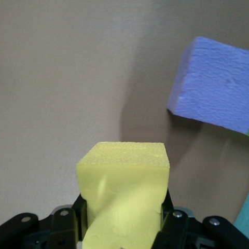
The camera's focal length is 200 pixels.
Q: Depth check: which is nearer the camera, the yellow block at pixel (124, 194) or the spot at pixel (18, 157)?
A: The yellow block at pixel (124, 194) sits closer.
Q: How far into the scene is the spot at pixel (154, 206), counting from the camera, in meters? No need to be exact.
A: The camera is 0.12 m from the spot at pixel (154, 206).
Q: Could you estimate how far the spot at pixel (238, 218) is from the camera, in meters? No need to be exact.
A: 0.21 m from the camera.
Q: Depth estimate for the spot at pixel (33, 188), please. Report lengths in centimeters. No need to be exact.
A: That's 24 cm.
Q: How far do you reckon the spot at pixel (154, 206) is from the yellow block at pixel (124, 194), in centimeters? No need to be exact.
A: Straight line: 2 cm.
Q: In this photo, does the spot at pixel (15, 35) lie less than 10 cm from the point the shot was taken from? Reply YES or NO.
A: NO.
